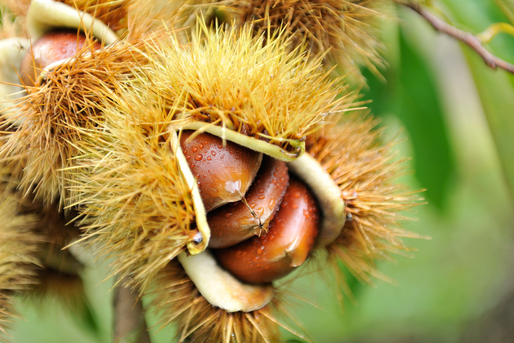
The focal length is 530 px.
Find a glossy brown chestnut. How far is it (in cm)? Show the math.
Pixel: (277, 241)
Edges: (239, 279), (315, 201)
Span in the image = √((315 - 239)² + (279 - 201)²) = 109 px
True span ≈ 2.8 cm
Depth = focal length · true span / span in the image = 530 · 2.8 / 109 = 13.6 cm
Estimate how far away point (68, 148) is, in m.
0.14
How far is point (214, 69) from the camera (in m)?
0.12
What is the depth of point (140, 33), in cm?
14.8
